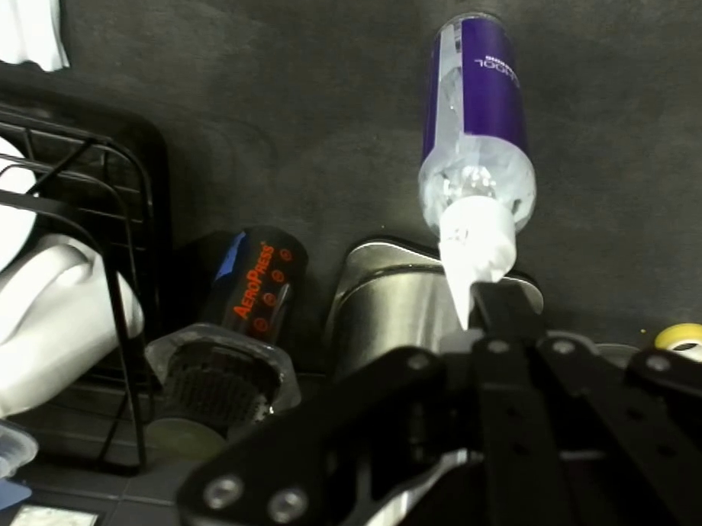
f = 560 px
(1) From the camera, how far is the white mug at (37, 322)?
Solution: 35.6 centimetres
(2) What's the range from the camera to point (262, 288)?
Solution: 39.9 centimetres
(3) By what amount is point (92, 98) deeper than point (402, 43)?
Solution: 6.6 centimetres
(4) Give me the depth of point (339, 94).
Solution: 35.7 centimetres
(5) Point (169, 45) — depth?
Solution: 35.6 centimetres
